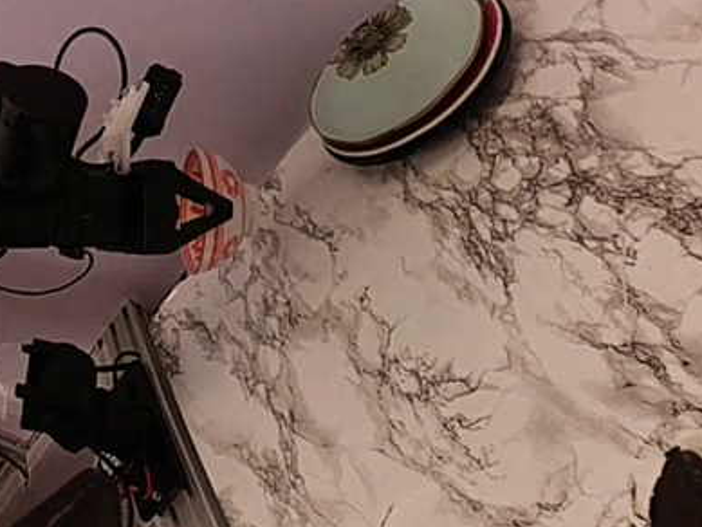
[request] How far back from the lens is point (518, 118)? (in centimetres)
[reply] 49.3 cm
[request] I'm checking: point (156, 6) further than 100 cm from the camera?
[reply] no
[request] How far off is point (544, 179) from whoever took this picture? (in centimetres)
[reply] 44.7 cm
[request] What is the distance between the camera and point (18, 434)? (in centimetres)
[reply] 77.9 cm
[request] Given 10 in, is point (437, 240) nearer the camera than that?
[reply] no
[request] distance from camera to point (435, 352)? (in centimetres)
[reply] 44.0 cm
